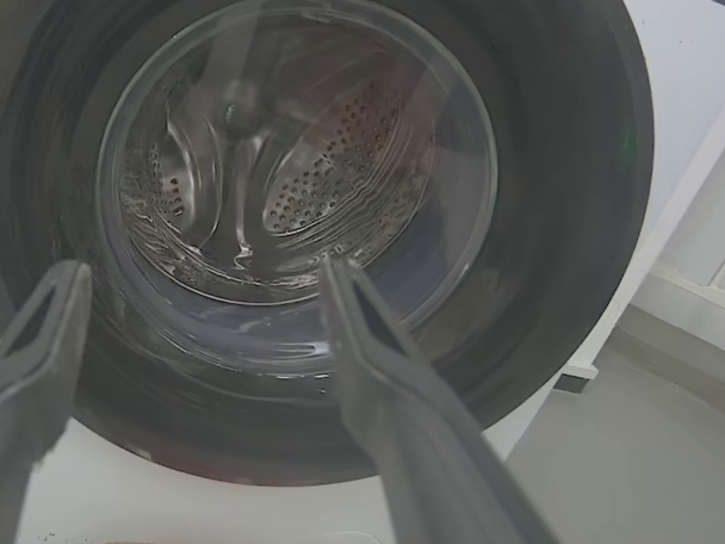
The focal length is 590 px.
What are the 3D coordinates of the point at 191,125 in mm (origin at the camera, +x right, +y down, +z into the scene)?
(-132, -115, 442)

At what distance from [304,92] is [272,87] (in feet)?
0.085

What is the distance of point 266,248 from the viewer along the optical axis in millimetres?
531

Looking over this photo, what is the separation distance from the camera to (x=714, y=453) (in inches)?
58.34

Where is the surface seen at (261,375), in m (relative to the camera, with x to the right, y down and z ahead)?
(-0.087, 0.090, 0.509)

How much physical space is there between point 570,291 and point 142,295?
337mm

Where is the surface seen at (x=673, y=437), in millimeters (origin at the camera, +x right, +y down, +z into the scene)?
(660, 358, 1478)

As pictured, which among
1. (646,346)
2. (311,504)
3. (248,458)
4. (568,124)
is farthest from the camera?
(646,346)

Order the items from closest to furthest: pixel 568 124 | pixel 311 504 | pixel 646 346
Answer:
pixel 568 124 < pixel 311 504 < pixel 646 346

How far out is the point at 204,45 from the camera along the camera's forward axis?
0.398m

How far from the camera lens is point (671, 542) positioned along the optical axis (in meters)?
1.139

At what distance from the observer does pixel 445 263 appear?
20.55 inches

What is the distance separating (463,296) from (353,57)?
0.207m

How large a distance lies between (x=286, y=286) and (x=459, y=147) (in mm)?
195

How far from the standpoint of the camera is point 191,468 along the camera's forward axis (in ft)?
1.656

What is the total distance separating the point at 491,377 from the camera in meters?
0.518

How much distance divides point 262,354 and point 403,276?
14.3 cm

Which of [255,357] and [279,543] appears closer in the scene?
[255,357]

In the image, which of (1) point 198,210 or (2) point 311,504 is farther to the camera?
(2) point 311,504

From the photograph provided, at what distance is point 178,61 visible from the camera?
0.396 meters

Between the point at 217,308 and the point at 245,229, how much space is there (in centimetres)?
7.9

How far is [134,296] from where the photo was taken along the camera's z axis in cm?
46.8
